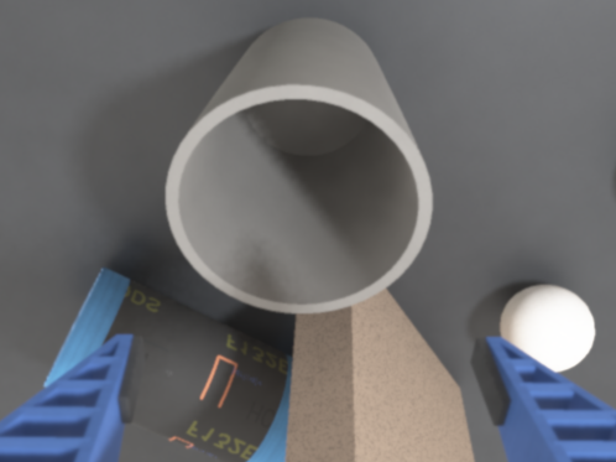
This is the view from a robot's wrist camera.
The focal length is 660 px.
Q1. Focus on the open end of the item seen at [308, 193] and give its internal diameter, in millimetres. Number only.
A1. 76

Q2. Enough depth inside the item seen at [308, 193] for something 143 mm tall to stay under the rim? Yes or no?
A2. no

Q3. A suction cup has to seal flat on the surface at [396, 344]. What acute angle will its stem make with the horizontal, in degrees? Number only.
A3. 0

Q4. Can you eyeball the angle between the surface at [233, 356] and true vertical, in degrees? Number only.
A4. 9

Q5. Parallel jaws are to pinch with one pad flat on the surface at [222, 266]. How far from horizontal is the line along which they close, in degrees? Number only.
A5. 5

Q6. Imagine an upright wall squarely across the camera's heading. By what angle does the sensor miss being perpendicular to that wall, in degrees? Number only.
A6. 34

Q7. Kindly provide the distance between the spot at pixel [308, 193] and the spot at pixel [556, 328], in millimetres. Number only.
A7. 134

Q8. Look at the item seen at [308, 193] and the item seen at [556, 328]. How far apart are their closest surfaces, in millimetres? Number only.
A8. 108

